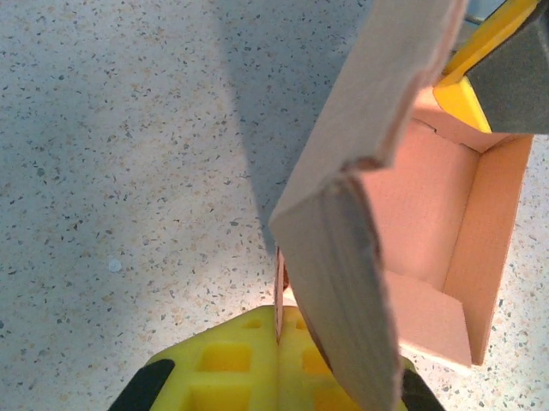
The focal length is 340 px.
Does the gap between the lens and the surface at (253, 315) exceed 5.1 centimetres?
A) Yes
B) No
A
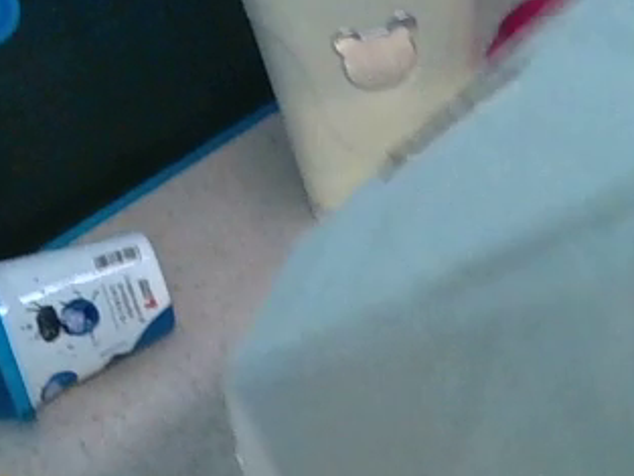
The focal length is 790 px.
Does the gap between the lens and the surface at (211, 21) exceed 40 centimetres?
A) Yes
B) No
A
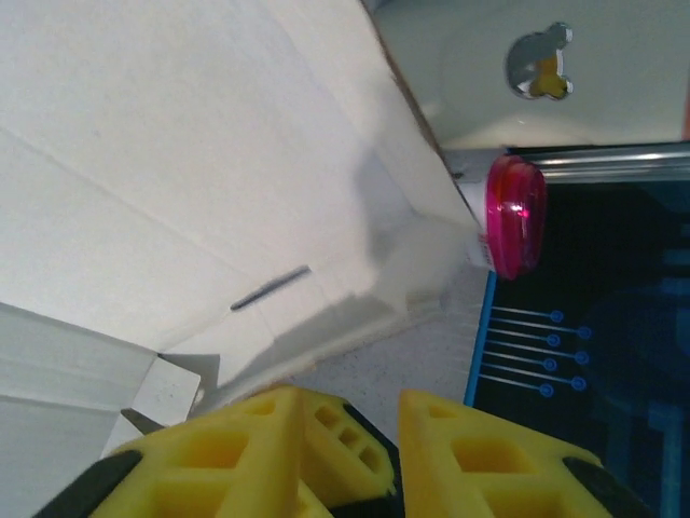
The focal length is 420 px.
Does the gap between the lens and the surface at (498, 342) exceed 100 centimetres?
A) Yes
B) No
B
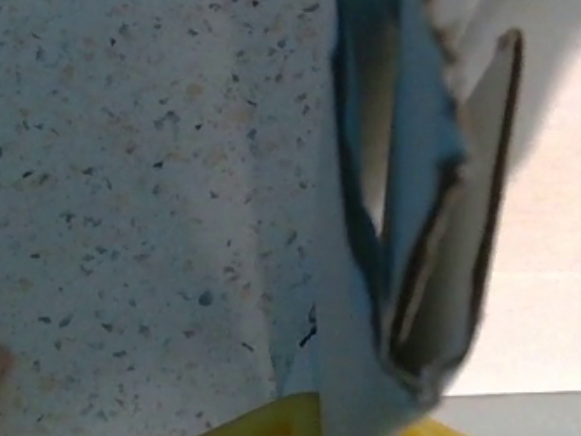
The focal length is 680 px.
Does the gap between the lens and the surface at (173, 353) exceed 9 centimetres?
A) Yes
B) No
A
